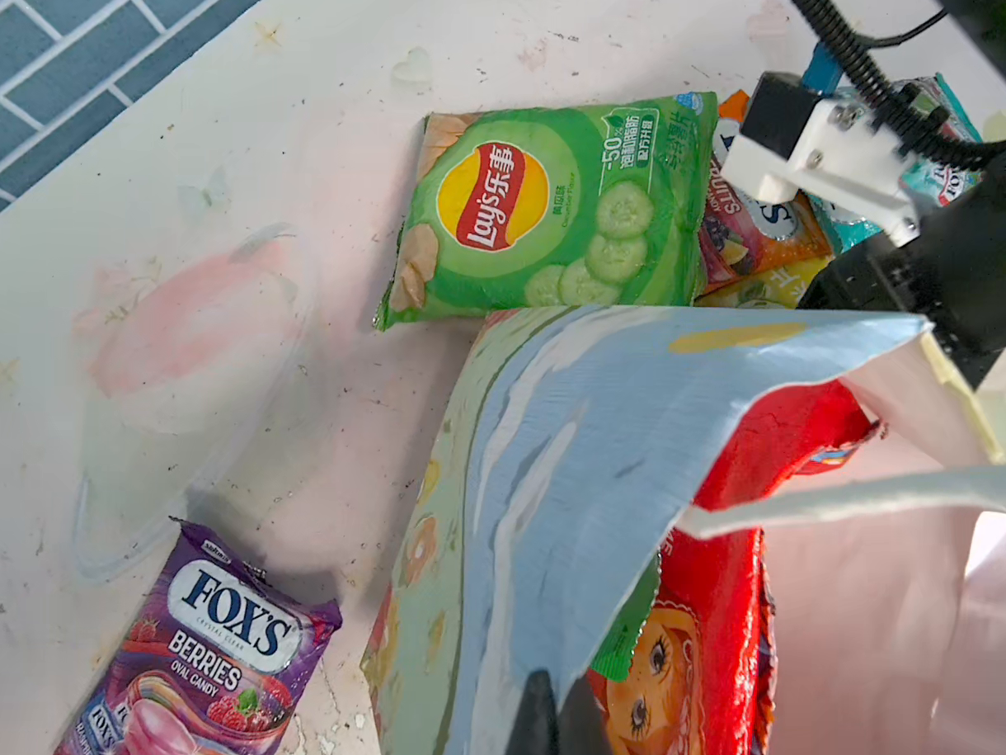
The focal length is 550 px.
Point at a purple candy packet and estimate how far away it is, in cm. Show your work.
Location: (175, 733)
Edges: (122, 644), (283, 732)
Size in the image = sqrt((283 - 122)^2 + (732 - 644)^2) = 183 px
Real size: about 11.8 cm
Distance from the camera = focal length * real size / size in the image = 550 * 11.8 / 183 = 35.5 cm
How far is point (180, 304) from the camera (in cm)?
42.7
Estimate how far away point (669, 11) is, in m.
0.461
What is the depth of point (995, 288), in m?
0.193
